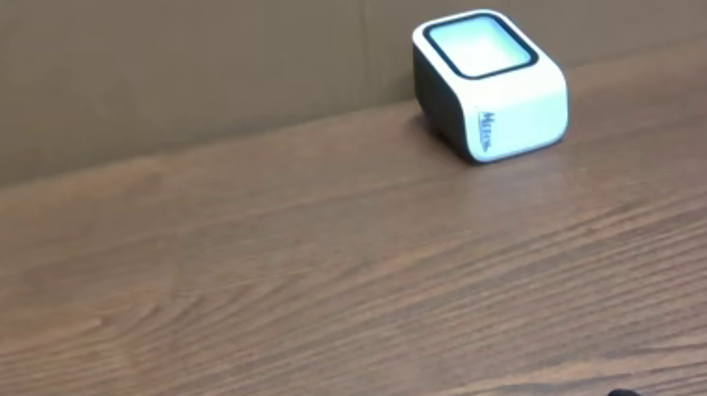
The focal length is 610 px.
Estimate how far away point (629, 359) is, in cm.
29.9
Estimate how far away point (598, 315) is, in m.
0.328
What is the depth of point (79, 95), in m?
0.611
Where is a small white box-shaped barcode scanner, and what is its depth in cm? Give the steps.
Location: (490, 80)
Endpoints: (420, 101), (557, 67)
Size in pixels = √((557 − 420)² + (101 − 67)²) = 141 px
Physical size ≈ 11.4 cm
Distance from the camera = focal length × physical size ÷ size in pixels = 610 × 11.4 ÷ 141 = 49.3 cm
